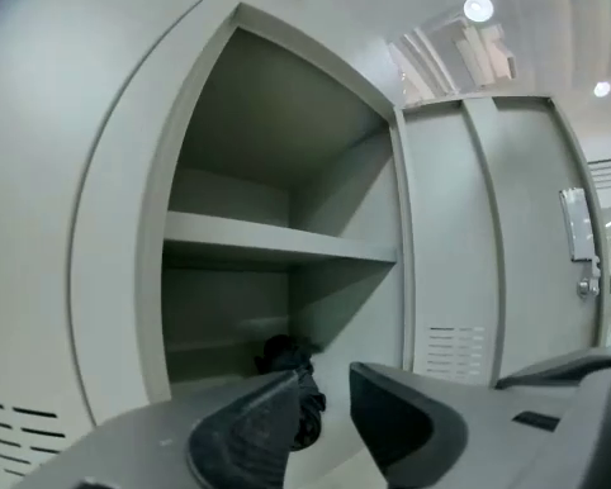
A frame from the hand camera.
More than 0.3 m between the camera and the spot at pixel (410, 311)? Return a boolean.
false

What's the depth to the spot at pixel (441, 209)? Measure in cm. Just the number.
20.4

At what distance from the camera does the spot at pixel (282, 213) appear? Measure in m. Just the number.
0.574

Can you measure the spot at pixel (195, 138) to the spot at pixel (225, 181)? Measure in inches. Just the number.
6.4

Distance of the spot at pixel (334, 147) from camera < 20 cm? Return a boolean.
false

